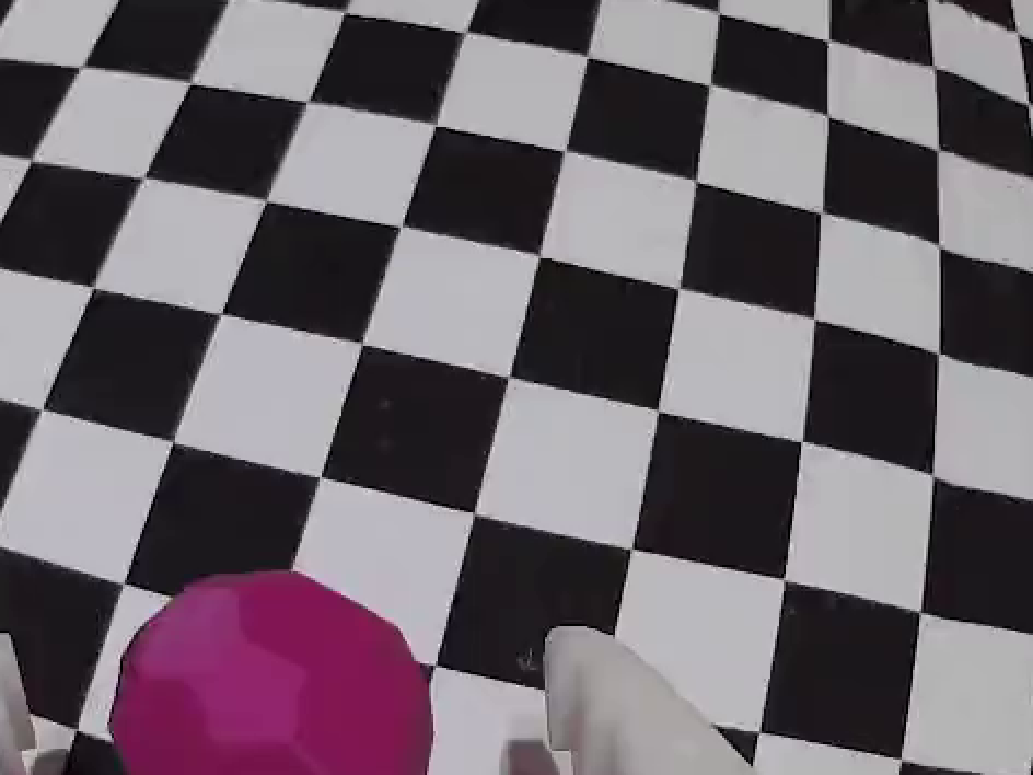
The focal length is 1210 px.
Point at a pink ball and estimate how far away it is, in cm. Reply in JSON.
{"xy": [274, 734], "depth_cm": 10.7}
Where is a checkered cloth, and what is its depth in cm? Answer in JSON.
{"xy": [578, 272], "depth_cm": 16.7}
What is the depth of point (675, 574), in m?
0.15
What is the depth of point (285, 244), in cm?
16.8
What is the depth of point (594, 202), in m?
0.17
